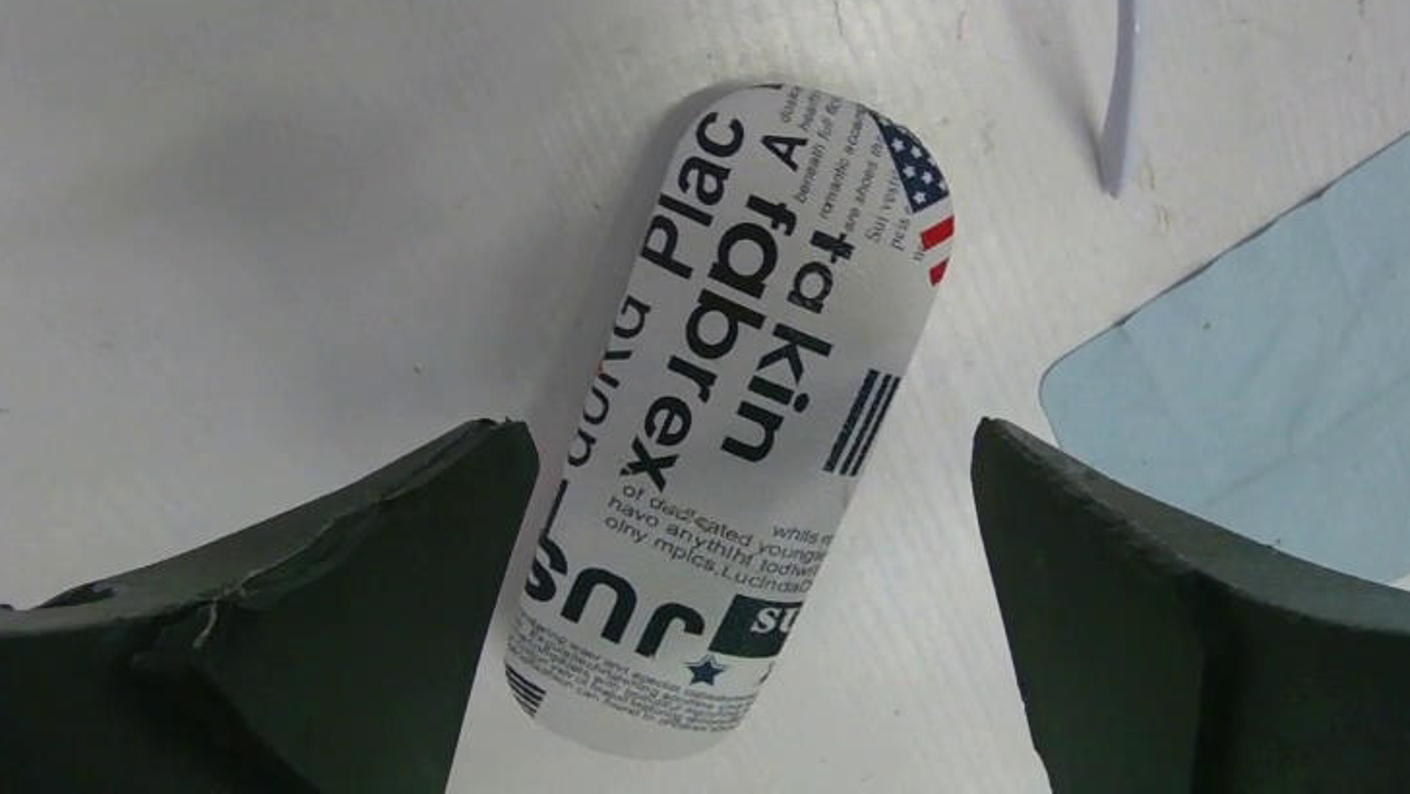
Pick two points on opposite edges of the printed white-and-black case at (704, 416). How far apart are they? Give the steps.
Real size: about 5.9 cm
Edge pixels: (594, 374), (857, 476)
Apparent size = sqrt((857 - 594)^2 + (476 - 374)^2) = 282 px
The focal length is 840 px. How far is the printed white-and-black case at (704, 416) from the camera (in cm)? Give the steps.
Distance from the camera = focal length * real size / apparent size = 840 * 5.9 / 282 = 17.6 cm
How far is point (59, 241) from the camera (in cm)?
16.8
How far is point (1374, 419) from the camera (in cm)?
24.3
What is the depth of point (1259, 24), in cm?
19.8
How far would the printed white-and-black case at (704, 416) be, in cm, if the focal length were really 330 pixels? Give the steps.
Distance from the camera = focal length * real size / apparent size = 330 * 5.9 / 282 = 6.9 cm
